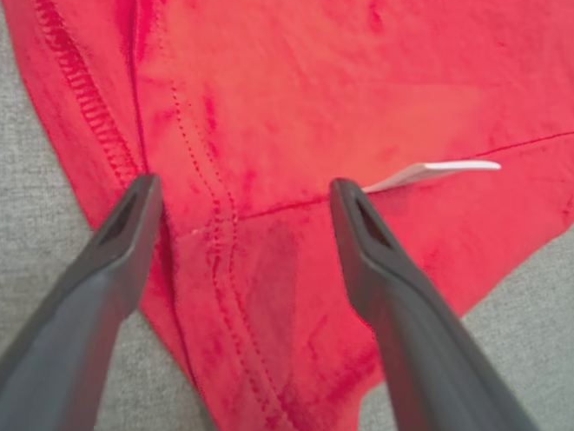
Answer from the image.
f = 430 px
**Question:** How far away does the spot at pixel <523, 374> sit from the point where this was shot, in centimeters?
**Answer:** approximately 17.7cm

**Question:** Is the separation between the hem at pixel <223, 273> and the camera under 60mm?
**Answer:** no

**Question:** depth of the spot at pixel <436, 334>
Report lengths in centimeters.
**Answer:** approximately 7.2cm

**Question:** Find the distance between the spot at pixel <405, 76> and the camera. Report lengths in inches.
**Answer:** approximately 6.2in

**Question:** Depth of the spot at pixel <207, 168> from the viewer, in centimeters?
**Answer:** approximately 11.5cm

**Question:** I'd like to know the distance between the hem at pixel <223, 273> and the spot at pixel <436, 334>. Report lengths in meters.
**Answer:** approximately 0.058m

